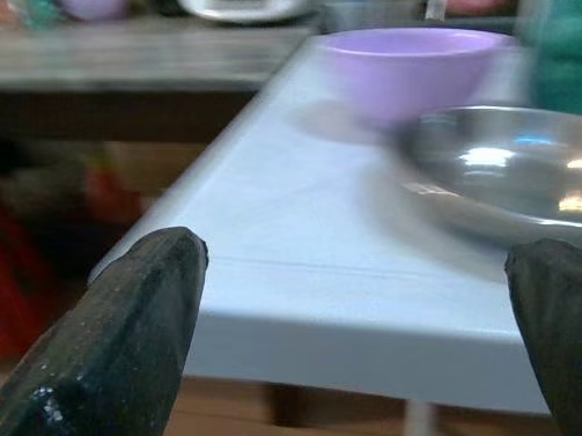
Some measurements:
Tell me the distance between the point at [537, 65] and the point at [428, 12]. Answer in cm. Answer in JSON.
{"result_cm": 47.4}
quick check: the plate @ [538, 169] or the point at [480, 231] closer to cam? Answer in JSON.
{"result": "point at [480, 231]"}
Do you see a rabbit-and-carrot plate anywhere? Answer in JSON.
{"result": false}
